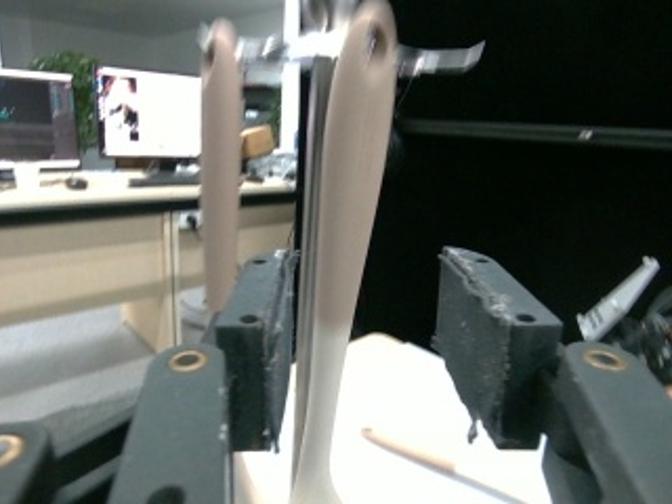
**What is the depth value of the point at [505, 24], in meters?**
Its depth is about 1.176 m.

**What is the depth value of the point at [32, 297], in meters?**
Its depth is about 1.397 m.

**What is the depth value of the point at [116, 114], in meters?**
Its depth is about 1.680 m.

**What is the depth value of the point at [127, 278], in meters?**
Its depth is about 1.582 m.

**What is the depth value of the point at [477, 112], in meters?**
Its depth is about 1.269 m.

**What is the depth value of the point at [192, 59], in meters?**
Its depth is about 5.035 m.

